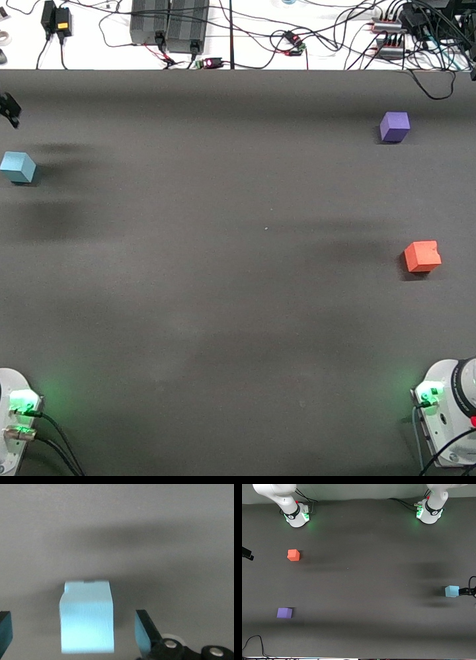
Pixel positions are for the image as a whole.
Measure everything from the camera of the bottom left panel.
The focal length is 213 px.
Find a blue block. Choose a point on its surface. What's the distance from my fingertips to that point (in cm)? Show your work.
Where the fingertips would meet: at (74, 624), depth ≈ 16.4 cm
Blue block: at (87, 617), depth ≈ 22.6 cm
Forward = object depth − fingertip depth = 22.6 − 16.4 = 6.2 cm
Right of the fingertips ≈ 1.0 cm
Down from the fingertips ≈ 1.6 cm
Total distance = √(forward² + right² + down²) = √(6.2² + 1.0² + 1.6²) = 6.5 cm
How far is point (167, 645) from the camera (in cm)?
10.4
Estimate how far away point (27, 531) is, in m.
0.270
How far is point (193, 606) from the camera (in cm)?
28.7
